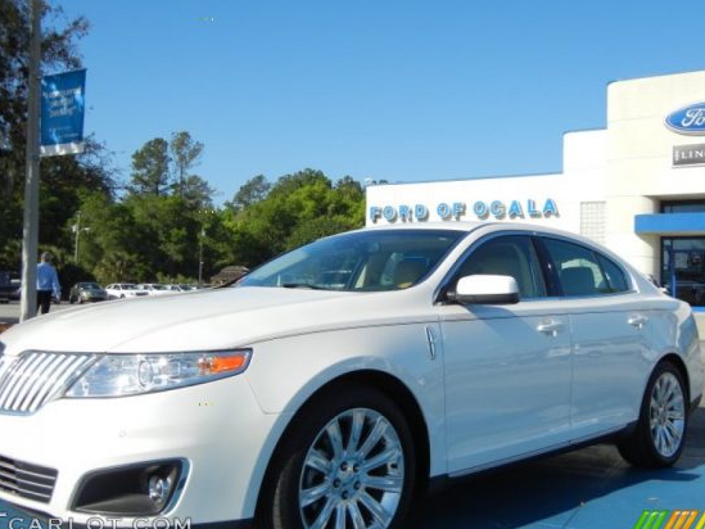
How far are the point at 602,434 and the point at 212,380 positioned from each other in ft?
9.03

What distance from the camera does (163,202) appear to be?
235ft

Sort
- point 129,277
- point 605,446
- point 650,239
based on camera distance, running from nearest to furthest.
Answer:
point 605,446 → point 650,239 → point 129,277

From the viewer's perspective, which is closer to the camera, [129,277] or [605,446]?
[605,446]

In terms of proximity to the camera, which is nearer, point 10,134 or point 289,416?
point 289,416

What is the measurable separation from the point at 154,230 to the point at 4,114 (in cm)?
5206

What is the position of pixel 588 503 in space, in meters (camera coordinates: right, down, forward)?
(1.37, 1.39, 4.48)

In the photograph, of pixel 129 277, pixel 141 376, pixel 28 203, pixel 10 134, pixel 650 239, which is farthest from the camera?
pixel 129 277

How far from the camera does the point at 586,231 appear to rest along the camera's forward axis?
3645 cm

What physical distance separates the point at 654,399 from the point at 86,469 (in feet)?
12.5

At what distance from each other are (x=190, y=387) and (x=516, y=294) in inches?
69.0

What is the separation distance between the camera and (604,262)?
5307 millimetres

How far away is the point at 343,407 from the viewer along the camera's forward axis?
324 centimetres

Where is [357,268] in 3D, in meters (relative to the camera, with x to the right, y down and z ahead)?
(0.03, 0.03, 4.35)

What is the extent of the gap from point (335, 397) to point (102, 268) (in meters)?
63.5

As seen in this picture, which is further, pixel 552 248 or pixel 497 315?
pixel 552 248

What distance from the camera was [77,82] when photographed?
512 inches

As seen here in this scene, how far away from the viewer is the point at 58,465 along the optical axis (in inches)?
114

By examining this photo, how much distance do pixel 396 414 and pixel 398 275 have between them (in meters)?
0.90

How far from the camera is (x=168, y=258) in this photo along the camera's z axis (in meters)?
68.7

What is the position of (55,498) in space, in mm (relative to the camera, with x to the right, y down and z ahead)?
(-1108, 875, 2893)

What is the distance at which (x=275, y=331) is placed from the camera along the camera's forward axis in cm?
317

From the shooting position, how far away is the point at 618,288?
5265 mm
